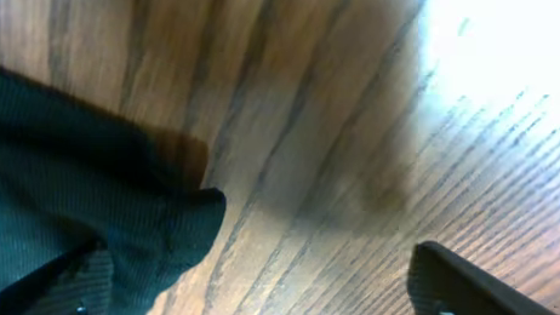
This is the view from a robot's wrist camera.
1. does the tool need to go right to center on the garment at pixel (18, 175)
No.
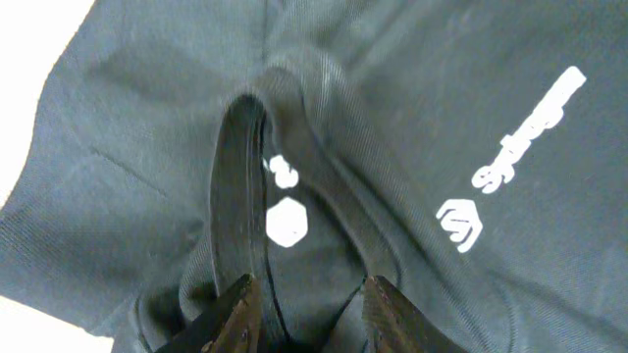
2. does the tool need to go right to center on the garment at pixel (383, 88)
Yes.
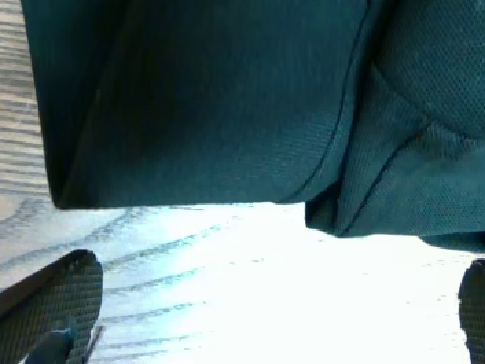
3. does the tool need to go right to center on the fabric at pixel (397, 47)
Yes.
